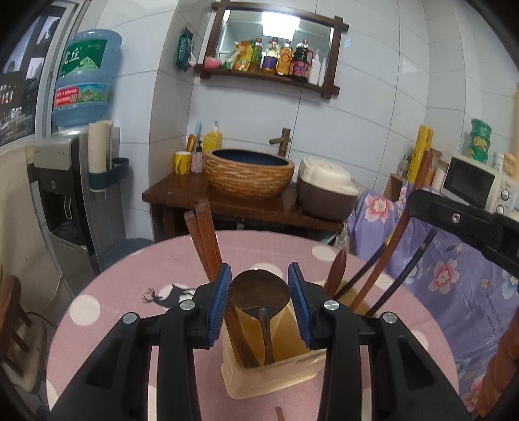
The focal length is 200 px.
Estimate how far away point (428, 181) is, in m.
0.82
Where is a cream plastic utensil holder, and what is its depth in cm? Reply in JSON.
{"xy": [276, 372], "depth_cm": 12.3}
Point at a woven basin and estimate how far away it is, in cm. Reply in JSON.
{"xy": [247, 171], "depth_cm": 67.1}
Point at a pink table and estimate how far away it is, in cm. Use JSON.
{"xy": [129, 278], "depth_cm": 31.8}
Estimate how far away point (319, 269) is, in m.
0.45
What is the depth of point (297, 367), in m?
0.14
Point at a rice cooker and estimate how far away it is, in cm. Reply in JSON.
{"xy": [324, 187], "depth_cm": 63.5}
